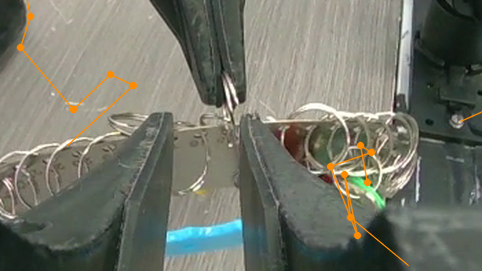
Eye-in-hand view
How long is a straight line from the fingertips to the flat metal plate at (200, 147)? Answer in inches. ~0.9 inches
